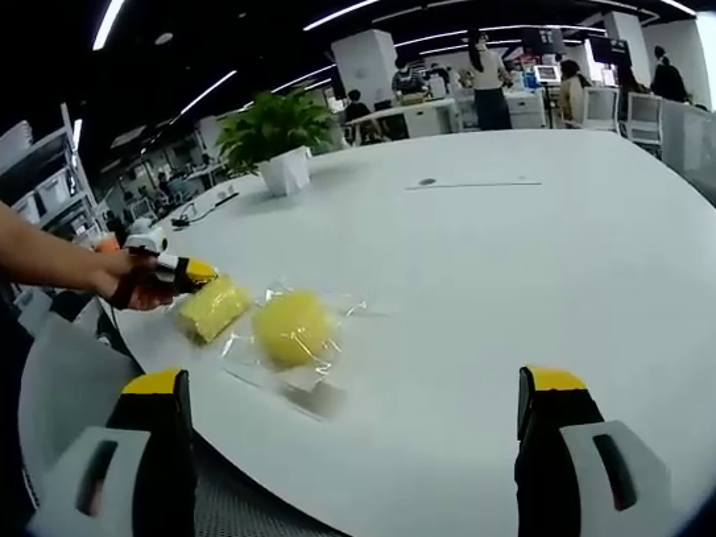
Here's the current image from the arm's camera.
the potted plant at [270, 137] depth from viewpoint (inches): 27.4
viewer distance to the desk at [524, 256] (inches): 11.6
distant one of the yellow silicone block at [214, 309], the rounder yellow sample at [290, 326]: yellow silicone block
nearest pick (the spot at pixel [183, 157], the spot at pixel [565, 182]): spot at pixel [565, 182]
which nearer the spot at pixel [514, 38] vs the spot at pixel [475, 327]: spot at pixel [475, 327]
depth of the spot at pixel [373, 331] (inches): 10.9
the spot at pixel [186, 160] camera distance (inches): 200.1
